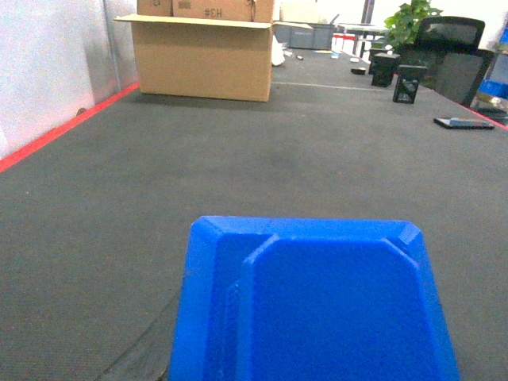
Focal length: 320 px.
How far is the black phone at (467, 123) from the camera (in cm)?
99.6
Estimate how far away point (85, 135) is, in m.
0.780
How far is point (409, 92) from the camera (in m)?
1.220
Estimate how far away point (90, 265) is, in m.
0.400
